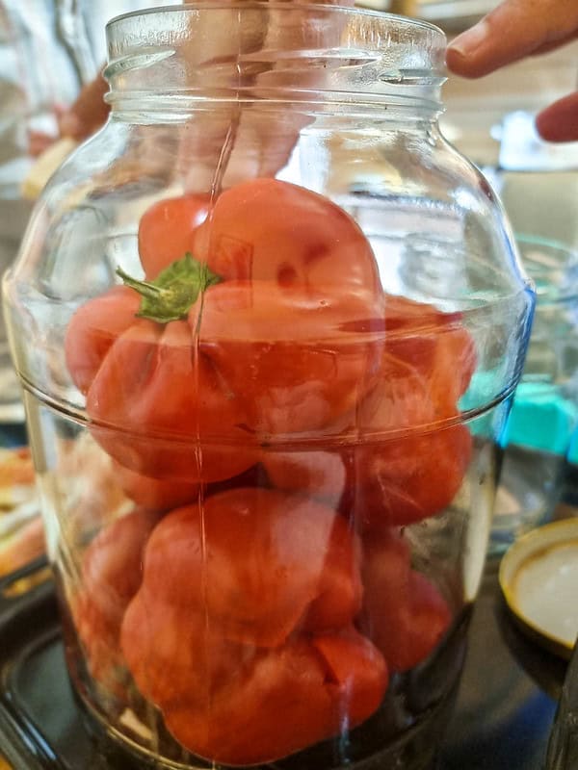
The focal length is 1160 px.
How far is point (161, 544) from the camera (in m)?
0.321
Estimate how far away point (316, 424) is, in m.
0.314
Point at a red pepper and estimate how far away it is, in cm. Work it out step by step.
Location: (227, 342)
Edges: (94, 434), (366, 246)
Size in the image = sqrt((366 - 94)^2 + (434 - 246)^2) = 331 px
True size ≈ 9.0 cm
Depth = focal length * true size / size in the image = 1160 * 9.0 / 331 = 31.5 cm
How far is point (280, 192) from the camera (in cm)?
32.3
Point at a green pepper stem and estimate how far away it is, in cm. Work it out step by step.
Location: (171, 289)
Edges: (141, 301), (214, 273)
Size in the image = sqrt((214 - 141)^2 + (301 - 273)^2) = 78 px
True size ≈ 2.2 cm
Depth = focal length * true size / size in the image = 1160 * 2.2 / 78 = 32.7 cm
